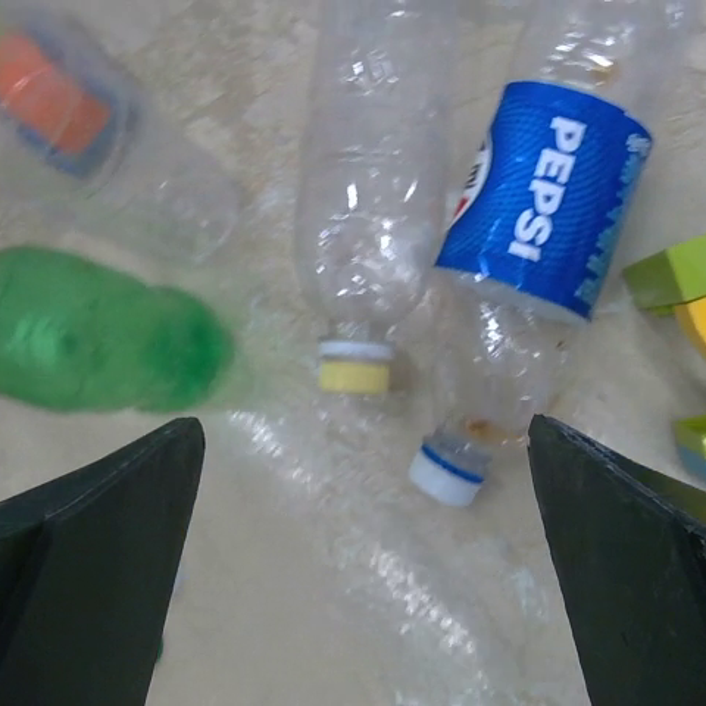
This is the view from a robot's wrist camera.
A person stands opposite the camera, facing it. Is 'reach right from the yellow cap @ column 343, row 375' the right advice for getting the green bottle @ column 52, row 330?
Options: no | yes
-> yes
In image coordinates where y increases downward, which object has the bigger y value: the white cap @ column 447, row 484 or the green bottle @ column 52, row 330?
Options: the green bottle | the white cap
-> the white cap
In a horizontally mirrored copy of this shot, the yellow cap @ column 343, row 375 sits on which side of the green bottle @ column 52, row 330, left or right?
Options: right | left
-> left
